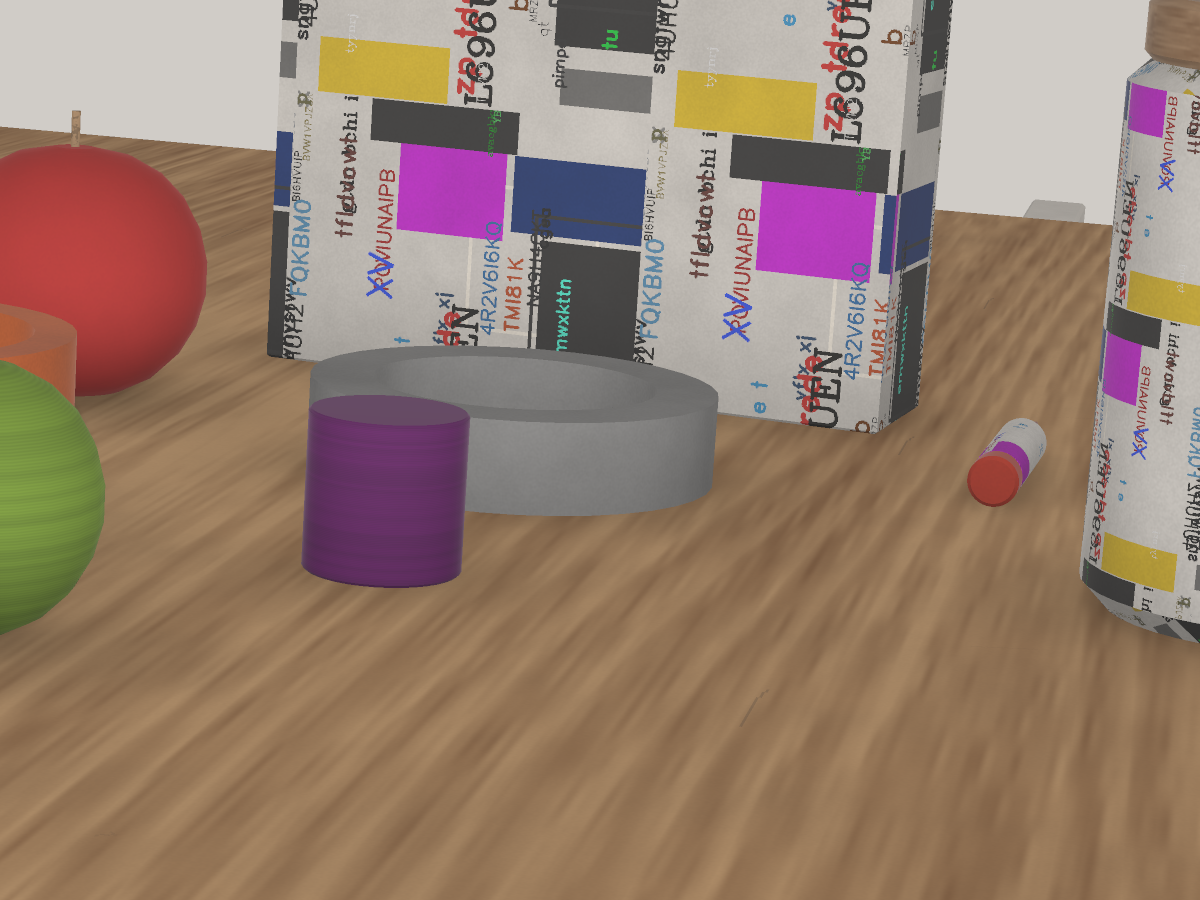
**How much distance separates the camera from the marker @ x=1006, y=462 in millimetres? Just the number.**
881

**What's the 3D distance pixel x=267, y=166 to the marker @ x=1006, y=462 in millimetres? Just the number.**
696

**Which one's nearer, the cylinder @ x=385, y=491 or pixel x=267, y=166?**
cylinder @ x=385, y=491

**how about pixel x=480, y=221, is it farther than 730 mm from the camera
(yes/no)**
Yes

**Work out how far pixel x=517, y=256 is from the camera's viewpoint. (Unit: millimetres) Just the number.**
1001

